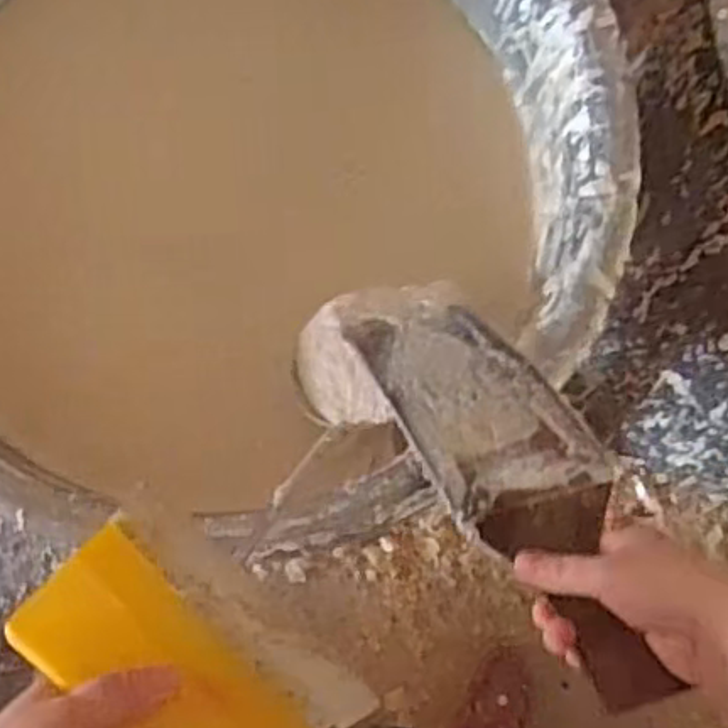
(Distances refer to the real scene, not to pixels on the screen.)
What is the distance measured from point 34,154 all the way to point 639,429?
0.773m

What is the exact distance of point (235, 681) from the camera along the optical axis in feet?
1.412

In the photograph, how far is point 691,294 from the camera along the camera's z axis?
94.8 centimetres

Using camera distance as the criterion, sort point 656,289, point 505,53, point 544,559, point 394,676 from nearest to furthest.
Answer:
1. point 544,559
2. point 505,53
3. point 656,289
4. point 394,676

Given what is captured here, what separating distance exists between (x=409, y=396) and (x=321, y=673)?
0.707 feet

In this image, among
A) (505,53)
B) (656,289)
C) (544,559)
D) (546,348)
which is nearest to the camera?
(544,559)

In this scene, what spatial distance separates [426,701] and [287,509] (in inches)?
28.44

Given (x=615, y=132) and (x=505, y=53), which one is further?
(x=505, y=53)

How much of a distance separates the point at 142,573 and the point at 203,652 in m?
0.051

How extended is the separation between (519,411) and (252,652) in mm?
238

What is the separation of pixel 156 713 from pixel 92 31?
1.955 ft

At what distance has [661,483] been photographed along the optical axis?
130.1 cm

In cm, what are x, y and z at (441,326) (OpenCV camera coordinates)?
(5.1, -2.3, 66.7)

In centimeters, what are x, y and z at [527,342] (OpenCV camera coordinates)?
(11.0, -1.2, 67.6)

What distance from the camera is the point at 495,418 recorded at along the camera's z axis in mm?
591

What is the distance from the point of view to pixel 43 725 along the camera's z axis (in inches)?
15.26

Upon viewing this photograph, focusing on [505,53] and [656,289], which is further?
[656,289]

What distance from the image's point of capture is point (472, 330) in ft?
2.187

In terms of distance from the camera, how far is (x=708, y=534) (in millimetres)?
1293

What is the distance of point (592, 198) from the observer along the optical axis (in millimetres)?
690

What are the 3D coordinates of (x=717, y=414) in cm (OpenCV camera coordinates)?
(36.7, 5.8, 104.9)

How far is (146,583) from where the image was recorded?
0.456 meters

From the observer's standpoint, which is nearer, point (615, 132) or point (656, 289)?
point (615, 132)
